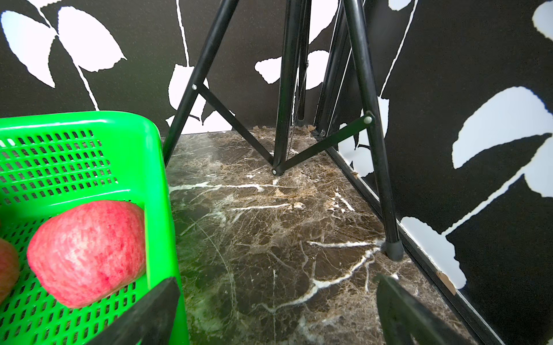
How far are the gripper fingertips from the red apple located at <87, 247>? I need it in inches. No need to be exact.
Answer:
Looks like 6 inches.
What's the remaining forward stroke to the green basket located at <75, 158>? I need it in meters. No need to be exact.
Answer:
0.15 meters in the pointing direction.
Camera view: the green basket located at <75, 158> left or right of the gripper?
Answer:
left
